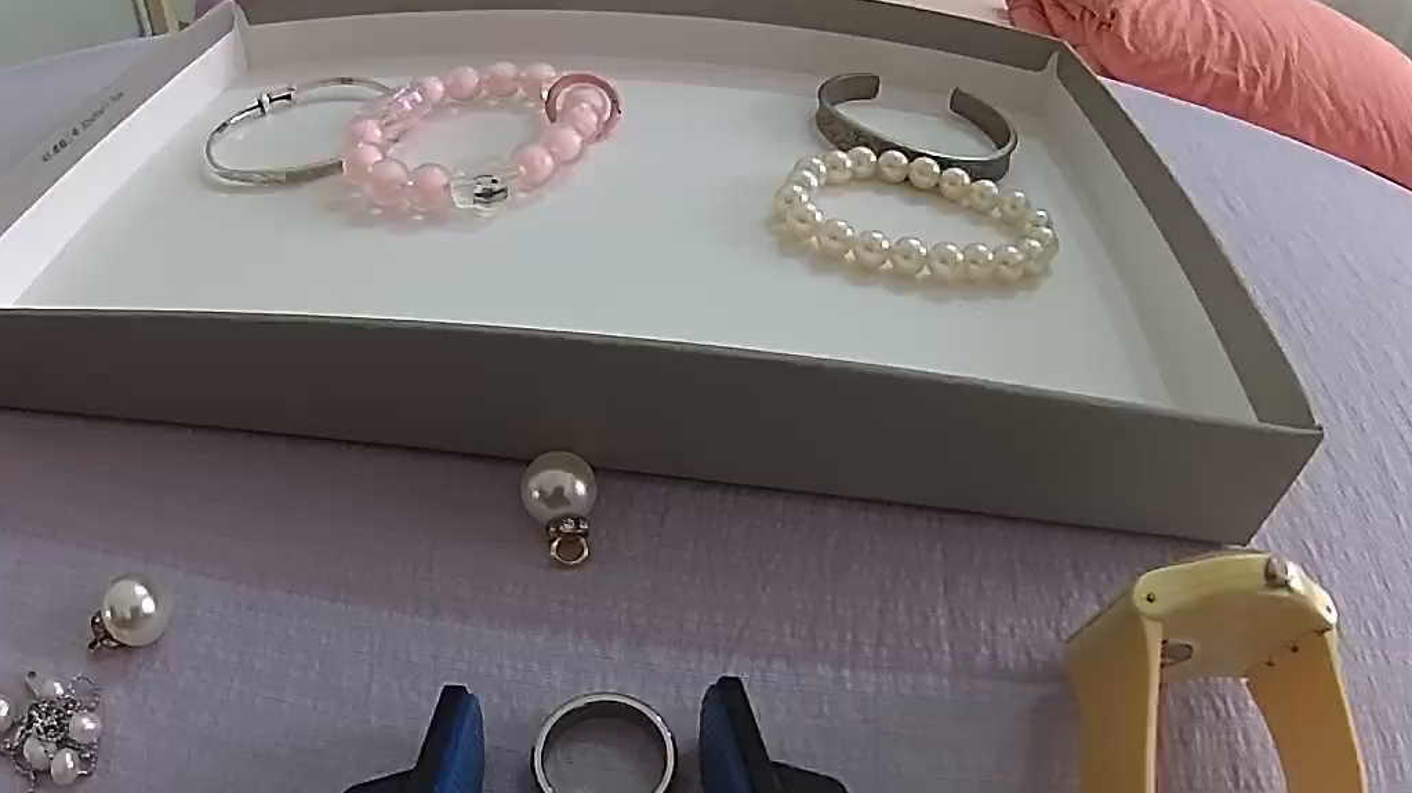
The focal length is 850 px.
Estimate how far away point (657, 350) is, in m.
0.132
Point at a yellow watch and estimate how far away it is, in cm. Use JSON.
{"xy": [1251, 619], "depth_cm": 10.2}
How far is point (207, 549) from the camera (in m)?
0.152
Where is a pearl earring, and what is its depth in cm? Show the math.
Position in the image: (561, 482)
Edges: (559, 451), (559, 567)
Size in the image = 567 − 451 = 116 px
True size ≈ 2.0 cm
Depth = focal length × true size ÷ size in the image = 850 × 2.0 ÷ 116 = 14.7 cm
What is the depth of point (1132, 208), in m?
0.200
